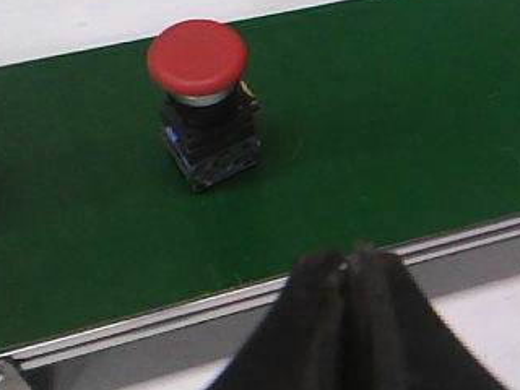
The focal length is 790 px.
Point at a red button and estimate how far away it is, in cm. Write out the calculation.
Pixel: (199, 57)
Edges: (148, 58), (246, 58)
Span in the image = 246 - 148 = 98 px
Physical span: about 3.8 cm
Depth = focal length * physical span / span in the image = 790 * 3.8 / 98 = 30.6 cm
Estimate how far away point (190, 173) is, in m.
0.34
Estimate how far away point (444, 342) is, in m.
0.09
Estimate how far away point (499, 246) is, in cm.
42.9
